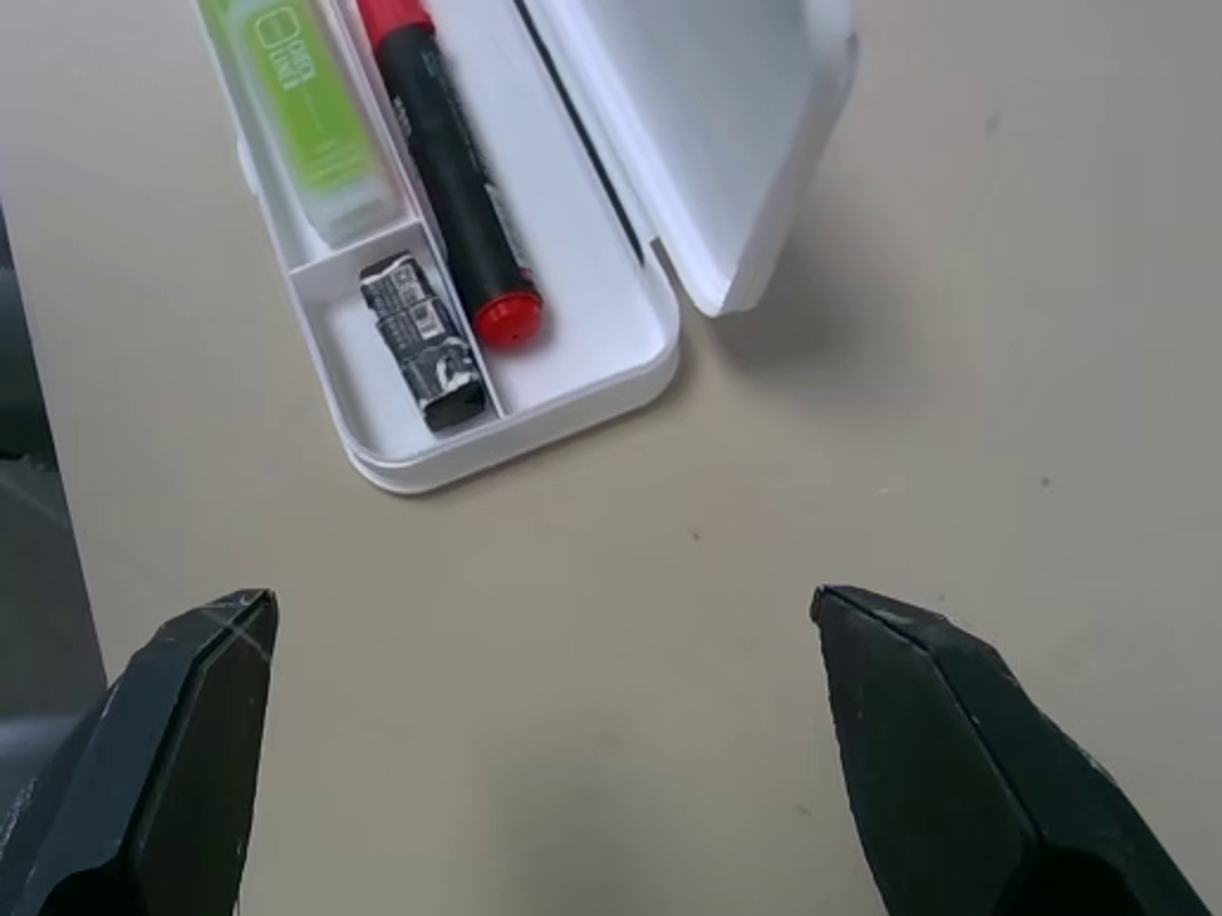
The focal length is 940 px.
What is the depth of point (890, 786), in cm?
10.0
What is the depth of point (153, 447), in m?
0.248
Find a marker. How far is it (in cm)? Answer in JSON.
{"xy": [485, 262], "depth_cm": 22.7}
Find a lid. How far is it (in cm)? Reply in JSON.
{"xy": [717, 96], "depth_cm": 19.7}
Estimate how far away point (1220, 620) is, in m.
0.194
